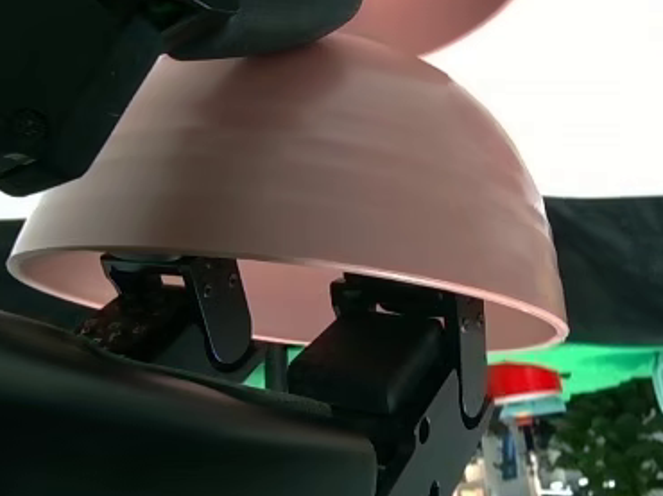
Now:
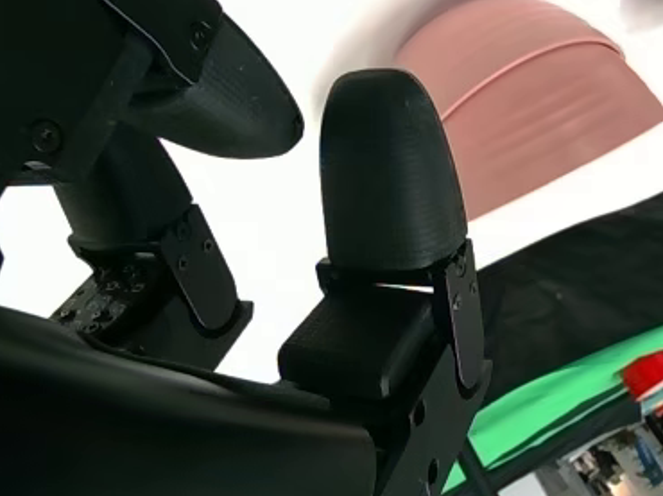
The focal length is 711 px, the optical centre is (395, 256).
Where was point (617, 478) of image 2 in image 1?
[471, 460]
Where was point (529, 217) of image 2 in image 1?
hidden
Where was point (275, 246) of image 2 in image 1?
hidden
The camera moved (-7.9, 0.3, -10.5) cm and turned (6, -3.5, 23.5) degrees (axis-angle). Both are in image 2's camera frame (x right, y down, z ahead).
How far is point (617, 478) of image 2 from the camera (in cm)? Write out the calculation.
Same point in image 1: (471, 460)
Lens distortion: small
Without the rotation = (471, 460) rotated by (-6, 3.5, -23.5) degrees = (612, 485)
Disparity in y = 485 − 478 = 7 px, too small to triangulate
Estimated depth ≈ 531.5 cm
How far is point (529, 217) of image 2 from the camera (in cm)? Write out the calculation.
Same point in image 1: hidden, so can't triangulate
Estimated depth ≈ 59.1 cm
